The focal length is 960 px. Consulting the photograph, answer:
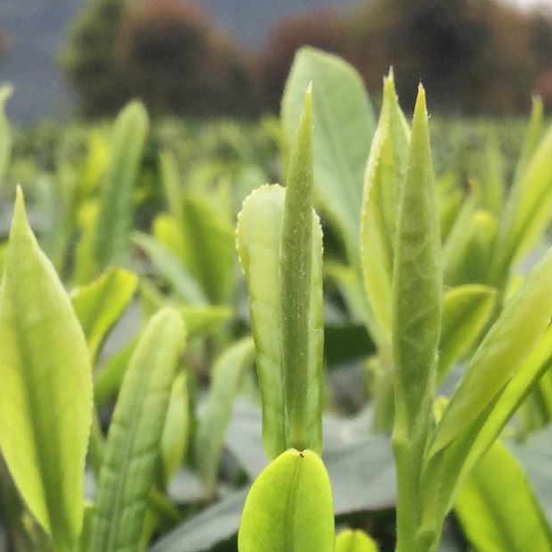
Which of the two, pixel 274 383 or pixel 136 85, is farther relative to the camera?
pixel 136 85

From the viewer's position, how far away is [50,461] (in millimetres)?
448

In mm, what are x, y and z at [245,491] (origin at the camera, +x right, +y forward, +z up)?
(-21, 640, -145)

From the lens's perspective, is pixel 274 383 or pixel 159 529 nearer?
pixel 274 383

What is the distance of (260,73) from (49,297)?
47.1 metres

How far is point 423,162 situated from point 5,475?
0.60 m

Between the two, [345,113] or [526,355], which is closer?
[526,355]

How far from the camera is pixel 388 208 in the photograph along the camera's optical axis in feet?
1.52

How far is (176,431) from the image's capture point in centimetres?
73

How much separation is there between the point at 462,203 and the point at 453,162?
2358 mm

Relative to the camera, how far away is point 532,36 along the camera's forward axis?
5240 cm

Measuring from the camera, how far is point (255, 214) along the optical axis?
0.42m

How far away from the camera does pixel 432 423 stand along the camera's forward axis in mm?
387

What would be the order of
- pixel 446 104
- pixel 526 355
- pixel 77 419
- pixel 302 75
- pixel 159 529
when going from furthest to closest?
pixel 446 104, pixel 159 529, pixel 302 75, pixel 77 419, pixel 526 355

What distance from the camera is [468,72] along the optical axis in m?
38.9

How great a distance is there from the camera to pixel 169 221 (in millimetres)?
1250

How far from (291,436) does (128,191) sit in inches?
22.0

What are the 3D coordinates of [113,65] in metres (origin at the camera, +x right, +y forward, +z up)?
(-6.92, 42.86, 8.98)

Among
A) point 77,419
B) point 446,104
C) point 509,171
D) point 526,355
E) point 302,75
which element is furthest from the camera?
point 446,104

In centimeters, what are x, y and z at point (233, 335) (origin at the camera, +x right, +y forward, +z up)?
(-5, 124, -8)

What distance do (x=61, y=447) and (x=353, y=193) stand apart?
31 centimetres

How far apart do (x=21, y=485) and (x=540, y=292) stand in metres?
0.26

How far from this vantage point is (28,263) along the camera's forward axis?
1.38 feet
